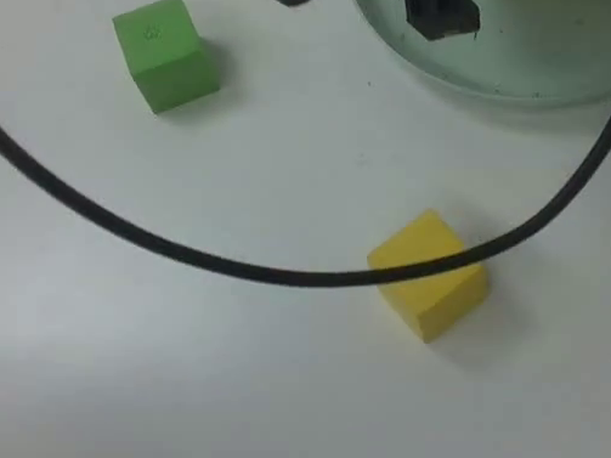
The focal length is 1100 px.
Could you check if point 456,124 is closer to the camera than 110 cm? yes
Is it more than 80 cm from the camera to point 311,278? no
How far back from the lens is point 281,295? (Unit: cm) about 48.7 cm
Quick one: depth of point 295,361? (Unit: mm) about 473 mm
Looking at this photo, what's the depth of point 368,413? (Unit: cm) about 45.8 cm
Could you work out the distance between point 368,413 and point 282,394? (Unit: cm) about 3.8 cm
